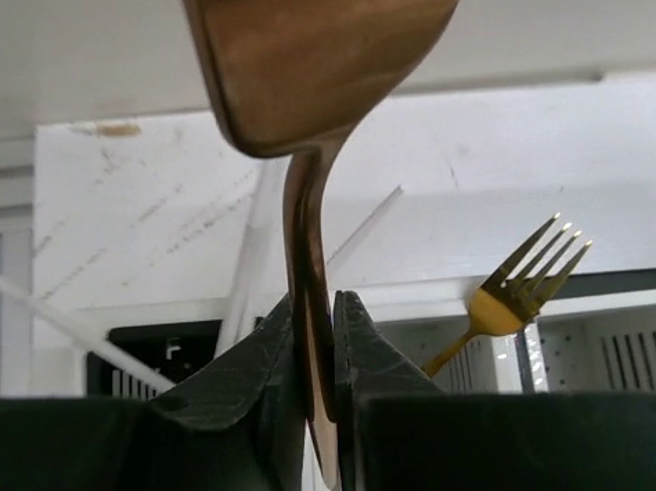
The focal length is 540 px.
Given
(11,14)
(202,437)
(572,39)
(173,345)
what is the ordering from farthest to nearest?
(572,39), (11,14), (173,345), (202,437)

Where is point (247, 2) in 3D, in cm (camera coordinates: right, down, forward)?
(-1.2, -3.5, 7.7)

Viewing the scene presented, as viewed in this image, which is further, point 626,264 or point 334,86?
point 626,264

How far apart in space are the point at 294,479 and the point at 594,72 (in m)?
0.415

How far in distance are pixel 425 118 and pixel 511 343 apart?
21.4 centimetres

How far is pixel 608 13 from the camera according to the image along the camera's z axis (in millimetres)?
333

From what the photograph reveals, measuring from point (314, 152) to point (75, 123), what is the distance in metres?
0.341

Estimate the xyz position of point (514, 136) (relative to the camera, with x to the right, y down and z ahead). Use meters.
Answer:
(0.138, -0.081, 0.395)

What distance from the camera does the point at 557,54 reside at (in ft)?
1.235

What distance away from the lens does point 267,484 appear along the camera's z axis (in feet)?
0.219

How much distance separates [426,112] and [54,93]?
10.01 inches

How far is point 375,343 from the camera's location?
10.1 centimetres

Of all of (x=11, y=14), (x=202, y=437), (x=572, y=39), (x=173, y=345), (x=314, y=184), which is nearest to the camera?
(x=202, y=437)

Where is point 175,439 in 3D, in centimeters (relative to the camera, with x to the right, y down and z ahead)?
(-1.2, 1.5, 4.2)

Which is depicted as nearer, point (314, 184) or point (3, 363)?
point (314, 184)

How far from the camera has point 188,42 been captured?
31.6 centimetres

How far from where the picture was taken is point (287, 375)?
0.089 metres

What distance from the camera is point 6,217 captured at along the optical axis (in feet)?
1.270

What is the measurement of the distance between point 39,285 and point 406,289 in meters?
0.259

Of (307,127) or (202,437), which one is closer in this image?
(202,437)

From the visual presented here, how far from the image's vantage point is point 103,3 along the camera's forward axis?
27.8 centimetres

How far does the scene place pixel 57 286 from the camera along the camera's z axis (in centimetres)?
36.2

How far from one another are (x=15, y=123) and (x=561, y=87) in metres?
0.400
